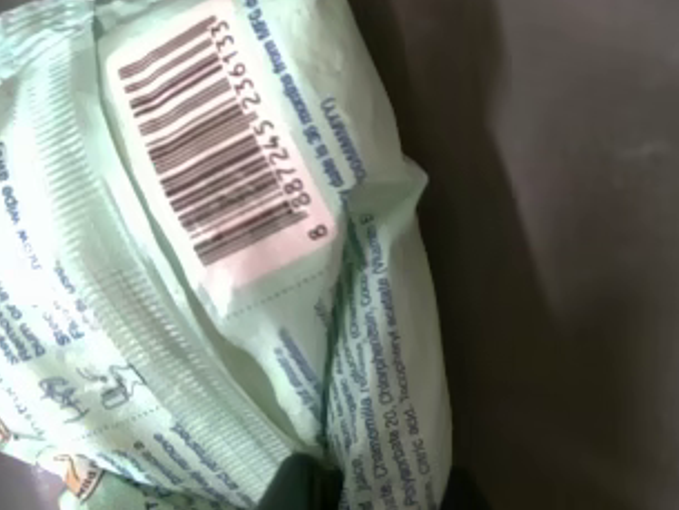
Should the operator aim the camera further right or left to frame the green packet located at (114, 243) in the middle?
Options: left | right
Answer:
left
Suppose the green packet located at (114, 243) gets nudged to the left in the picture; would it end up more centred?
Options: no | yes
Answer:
no
